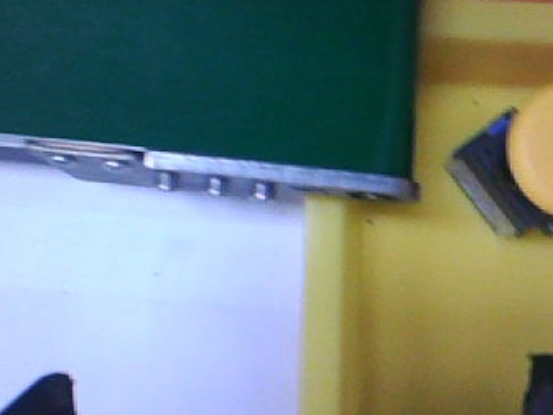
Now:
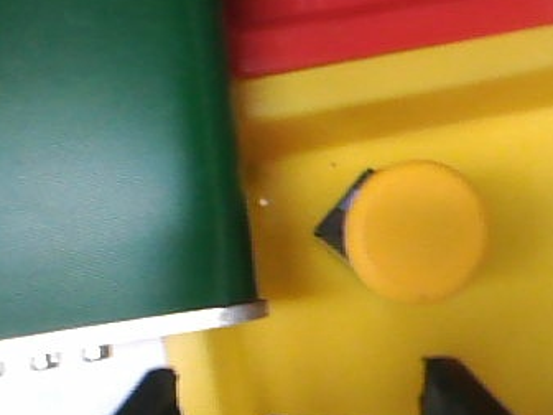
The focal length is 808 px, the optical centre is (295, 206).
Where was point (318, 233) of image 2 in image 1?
[458, 155]
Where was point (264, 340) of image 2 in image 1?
[379, 247]
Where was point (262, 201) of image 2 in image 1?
hidden
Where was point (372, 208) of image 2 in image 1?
[539, 117]
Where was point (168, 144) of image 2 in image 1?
[369, 23]
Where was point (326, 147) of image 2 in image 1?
[476, 89]
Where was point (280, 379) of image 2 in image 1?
[385, 287]
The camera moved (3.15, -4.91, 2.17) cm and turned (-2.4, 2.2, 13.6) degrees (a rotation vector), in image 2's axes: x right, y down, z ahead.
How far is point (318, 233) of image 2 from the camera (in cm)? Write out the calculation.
Same point in image 1: (458, 155)
Lens distortion: small
With the camera's turn undone = (458, 155) rotated by (2.4, -2.2, -13.6) degrees = (406, 88)
Parallax in y = 88 - 233 = -145 px
Pixels from centre = 88 - 206 = -118 px
Depth = (focal length · move down - pixels from centre · move ahead) / parallax = (808 · (-4.91) - (-118) · 2.17) / (-145) = (-3967.28 - (-256.06)) / (-145) = -3711.22 / (-145) = 25.6 cm
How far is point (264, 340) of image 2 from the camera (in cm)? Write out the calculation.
Same point in image 1: (379, 247)
Lens distortion: small
With the camera's turn undone = (379, 247) rotated by (2.4, -2.2, -13.6) degrees = (351, 196)
Parallax in y = 196 - 340 = -144 px
Pixels from centre = 196 - 206 = -10 px
Depth = (focal length · move down - pixels from centre · move ahead) / parallax = (808 · (-4.91) - (-10) · 2.17) / (-144) = (-3967.28 - (-21.7)) / (-144) = -3945.58 / (-144) = 27.4 cm
